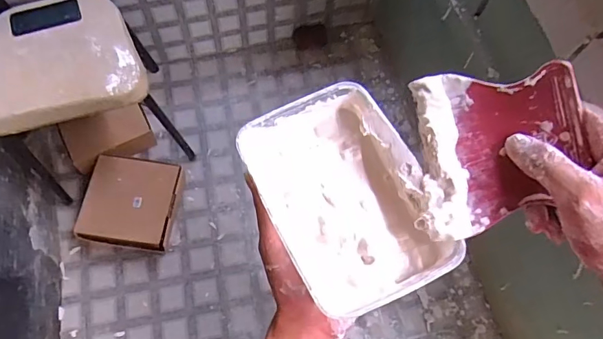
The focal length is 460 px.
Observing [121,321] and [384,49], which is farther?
[384,49]

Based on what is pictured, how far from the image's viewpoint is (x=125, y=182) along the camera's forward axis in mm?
1357

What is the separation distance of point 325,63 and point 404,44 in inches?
11.74

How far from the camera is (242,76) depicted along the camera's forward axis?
1588 mm

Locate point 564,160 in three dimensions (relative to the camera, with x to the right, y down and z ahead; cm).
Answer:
(16.4, -0.5, 28.5)

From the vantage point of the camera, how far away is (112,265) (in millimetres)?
1346

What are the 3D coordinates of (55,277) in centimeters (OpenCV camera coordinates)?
(-69.7, 30.7, 129.6)

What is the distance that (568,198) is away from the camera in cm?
27.0

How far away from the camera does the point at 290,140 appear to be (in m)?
0.382

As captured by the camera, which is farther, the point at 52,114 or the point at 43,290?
the point at 43,290

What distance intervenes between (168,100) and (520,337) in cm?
128.8

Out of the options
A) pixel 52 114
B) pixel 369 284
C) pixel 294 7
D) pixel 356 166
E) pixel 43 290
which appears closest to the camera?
pixel 369 284

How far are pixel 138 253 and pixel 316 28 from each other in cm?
95.3

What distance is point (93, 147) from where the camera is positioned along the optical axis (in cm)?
136.8

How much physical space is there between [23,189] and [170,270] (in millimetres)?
457

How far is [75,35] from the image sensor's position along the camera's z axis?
3.516ft

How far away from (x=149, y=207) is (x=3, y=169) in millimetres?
376

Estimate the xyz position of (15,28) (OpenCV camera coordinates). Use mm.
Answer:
(-677, -333, 1083)

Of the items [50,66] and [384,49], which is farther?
[384,49]

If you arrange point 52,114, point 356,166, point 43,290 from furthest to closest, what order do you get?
point 43,290 → point 52,114 → point 356,166

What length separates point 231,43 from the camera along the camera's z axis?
156.5 cm

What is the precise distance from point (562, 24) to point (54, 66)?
106.1 cm

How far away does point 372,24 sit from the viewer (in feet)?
5.217
